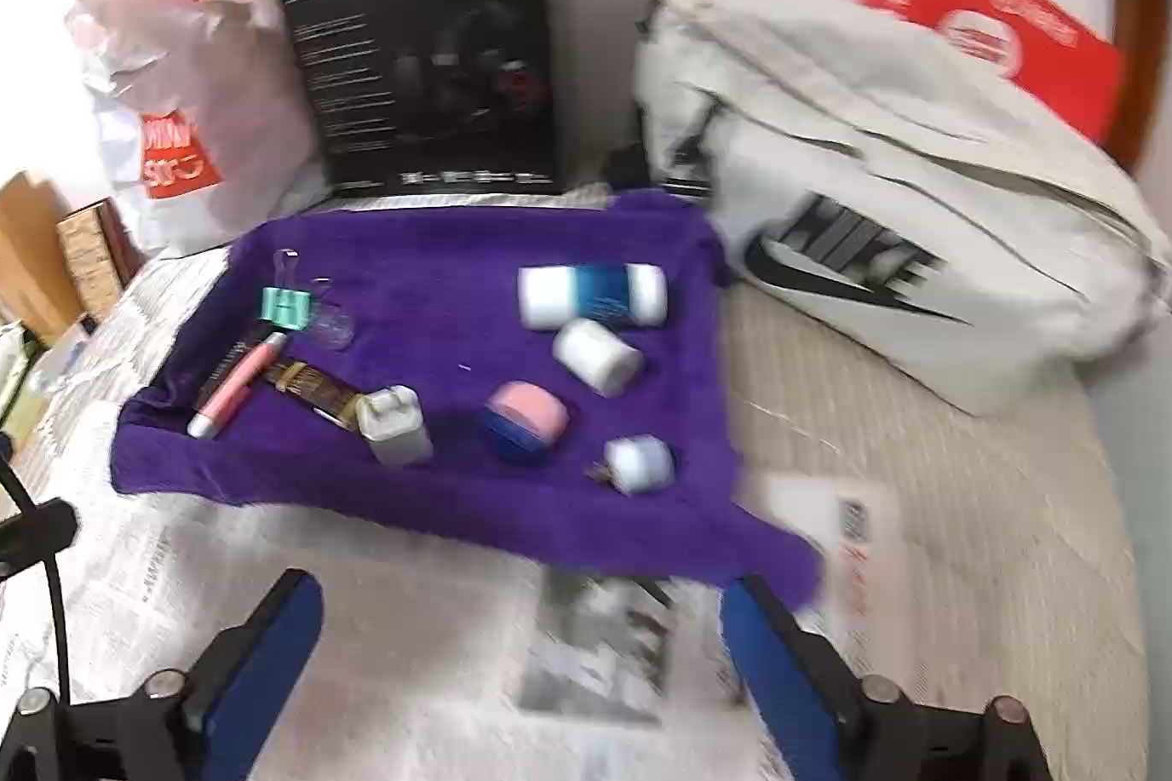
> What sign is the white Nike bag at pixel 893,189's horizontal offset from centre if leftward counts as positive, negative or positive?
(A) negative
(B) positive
A
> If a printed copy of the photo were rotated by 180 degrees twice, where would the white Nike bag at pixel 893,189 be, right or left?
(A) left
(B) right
B
